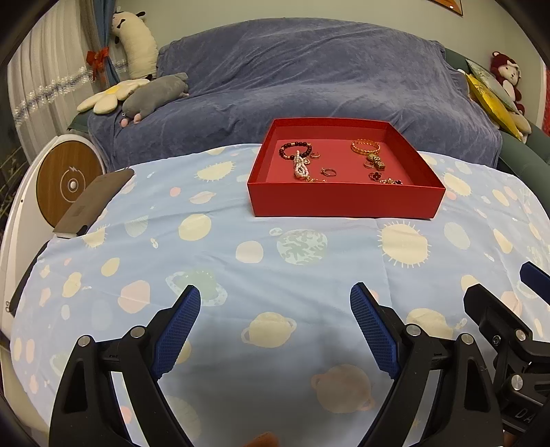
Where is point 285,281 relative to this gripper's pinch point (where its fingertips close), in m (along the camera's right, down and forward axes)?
(0.009, 0.012, 0.065)

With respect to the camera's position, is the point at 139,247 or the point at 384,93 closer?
the point at 139,247

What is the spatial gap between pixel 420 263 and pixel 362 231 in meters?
0.078

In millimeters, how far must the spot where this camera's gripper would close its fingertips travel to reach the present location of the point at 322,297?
69

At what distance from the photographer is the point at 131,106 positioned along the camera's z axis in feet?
2.523

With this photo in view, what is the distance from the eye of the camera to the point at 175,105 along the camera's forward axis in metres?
0.846

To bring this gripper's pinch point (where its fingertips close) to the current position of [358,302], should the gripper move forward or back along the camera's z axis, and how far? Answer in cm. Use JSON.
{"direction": "back", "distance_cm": 3.0}

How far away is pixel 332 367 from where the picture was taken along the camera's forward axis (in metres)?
0.136

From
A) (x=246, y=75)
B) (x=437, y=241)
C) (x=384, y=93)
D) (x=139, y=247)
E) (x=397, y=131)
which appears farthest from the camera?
(x=246, y=75)

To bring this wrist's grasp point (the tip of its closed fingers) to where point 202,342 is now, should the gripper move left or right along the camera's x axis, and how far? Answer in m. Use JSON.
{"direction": "left", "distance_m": 0.063}

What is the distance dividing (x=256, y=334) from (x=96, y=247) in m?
0.288

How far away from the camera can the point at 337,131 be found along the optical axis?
0.383 m

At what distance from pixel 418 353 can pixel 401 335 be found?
0.013m

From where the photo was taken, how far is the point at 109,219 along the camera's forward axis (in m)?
0.289

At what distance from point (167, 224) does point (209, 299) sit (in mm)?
137

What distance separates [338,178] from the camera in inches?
11.90

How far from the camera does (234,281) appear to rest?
0.655 feet

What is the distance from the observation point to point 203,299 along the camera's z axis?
18.8cm

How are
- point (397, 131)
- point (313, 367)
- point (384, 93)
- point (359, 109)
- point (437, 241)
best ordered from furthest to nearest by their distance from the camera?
point (384, 93) > point (359, 109) > point (397, 131) > point (437, 241) > point (313, 367)

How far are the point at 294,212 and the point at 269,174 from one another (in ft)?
0.350

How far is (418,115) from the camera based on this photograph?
635 millimetres

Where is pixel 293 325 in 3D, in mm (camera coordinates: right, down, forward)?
(14, 78, 165)

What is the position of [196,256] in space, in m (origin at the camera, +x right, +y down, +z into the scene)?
(-0.089, 0.028, 0.225)

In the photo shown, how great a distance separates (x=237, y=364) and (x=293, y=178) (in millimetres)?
256

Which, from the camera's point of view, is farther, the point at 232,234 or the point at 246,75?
the point at 246,75

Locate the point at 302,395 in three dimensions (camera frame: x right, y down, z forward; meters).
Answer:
(0.019, 0.122, 0.123)
